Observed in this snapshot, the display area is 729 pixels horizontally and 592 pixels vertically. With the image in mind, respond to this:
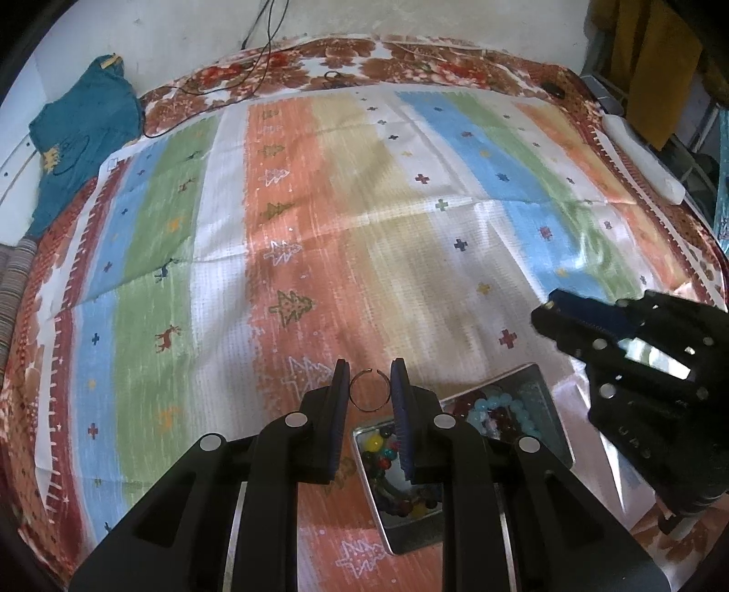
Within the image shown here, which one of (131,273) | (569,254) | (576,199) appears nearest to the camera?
(131,273)

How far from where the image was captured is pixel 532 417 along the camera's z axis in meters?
0.179

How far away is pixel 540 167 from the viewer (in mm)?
393

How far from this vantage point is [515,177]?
1.199ft

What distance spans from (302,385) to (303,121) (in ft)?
1.398

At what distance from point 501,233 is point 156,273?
1.352 ft

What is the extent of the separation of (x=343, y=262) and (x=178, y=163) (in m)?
0.364

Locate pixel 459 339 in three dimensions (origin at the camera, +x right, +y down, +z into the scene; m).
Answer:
(0.082, 0.035, 0.247)

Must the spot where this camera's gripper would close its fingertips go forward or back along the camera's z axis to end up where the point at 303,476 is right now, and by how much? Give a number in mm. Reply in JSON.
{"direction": "back", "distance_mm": 70}

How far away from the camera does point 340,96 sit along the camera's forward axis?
461mm

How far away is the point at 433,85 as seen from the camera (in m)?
0.530

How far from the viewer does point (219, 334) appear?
9.10 inches

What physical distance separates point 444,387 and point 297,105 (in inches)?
21.08

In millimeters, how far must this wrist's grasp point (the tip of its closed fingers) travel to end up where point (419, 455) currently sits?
66

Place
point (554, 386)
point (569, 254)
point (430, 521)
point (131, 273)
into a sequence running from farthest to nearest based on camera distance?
point (569, 254) > point (131, 273) > point (554, 386) > point (430, 521)

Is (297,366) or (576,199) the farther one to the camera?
(576,199)

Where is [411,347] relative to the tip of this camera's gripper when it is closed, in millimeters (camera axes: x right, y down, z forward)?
(37, 6, 111)

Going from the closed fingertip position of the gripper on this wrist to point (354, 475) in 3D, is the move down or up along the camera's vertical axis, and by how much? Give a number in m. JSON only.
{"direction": "down", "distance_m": 0.101}

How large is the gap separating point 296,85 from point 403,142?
1.182ft

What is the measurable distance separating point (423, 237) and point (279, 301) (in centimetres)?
16.4

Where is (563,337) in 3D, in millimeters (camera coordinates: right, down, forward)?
(95, 18, 113)

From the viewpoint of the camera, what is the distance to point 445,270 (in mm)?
279

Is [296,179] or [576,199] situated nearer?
[296,179]

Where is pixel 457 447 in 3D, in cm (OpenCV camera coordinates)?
(2.3, 3.9, 6.4)

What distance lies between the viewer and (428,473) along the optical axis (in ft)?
0.205

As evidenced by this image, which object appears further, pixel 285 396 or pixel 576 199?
pixel 576 199

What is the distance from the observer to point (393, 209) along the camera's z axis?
1.013 feet
